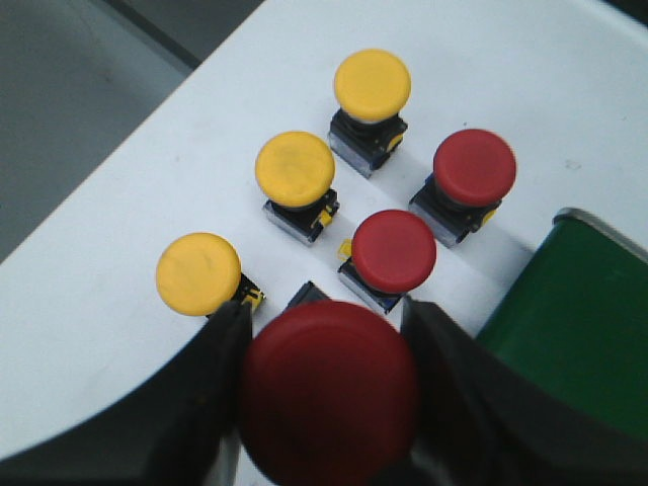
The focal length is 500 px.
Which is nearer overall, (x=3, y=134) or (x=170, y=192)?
(x=170, y=192)

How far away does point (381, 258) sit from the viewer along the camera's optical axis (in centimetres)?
22.0

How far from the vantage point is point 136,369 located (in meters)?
0.28

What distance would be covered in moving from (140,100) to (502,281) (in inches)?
42.67

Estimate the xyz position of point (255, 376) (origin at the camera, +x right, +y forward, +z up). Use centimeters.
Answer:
(-1.4, 10.2, -3.2)

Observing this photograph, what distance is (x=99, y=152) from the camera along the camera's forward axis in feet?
3.74

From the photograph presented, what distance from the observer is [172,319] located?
0.29 m

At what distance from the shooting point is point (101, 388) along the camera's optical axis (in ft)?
0.91

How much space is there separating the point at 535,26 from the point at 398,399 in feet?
1.06

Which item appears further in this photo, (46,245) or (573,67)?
(573,67)

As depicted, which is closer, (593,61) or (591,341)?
(591,341)

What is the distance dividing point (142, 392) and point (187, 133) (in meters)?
0.27

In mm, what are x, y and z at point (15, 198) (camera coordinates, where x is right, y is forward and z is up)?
(-683, 1106, 48)

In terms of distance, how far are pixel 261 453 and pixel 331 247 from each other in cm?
20.5

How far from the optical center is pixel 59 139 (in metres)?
1.15

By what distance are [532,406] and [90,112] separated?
127.1 centimetres

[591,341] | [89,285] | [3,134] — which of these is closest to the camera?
[591,341]

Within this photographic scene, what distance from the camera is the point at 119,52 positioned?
121.0 centimetres

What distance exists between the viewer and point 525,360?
211mm

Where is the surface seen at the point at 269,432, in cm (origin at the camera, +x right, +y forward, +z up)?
(-1.1, 9.9, -4.2)

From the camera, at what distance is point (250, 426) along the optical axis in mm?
100

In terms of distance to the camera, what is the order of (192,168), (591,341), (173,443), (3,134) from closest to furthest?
1. (173,443)
2. (591,341)
3. (192,168)
4. (3,134)

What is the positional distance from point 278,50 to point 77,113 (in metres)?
1.00
